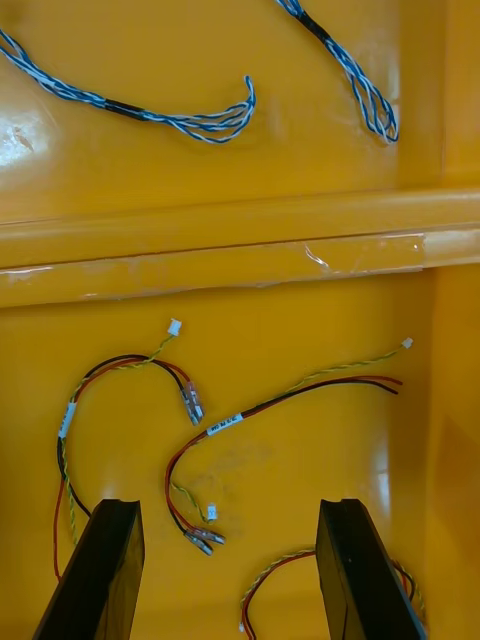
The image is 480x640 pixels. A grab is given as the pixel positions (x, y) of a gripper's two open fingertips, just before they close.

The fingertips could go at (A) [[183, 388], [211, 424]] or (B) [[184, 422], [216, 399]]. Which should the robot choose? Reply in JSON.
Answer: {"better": "B", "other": "slips"}

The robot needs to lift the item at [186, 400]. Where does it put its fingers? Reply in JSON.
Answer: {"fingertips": [[178, 420], [216, 393]]}

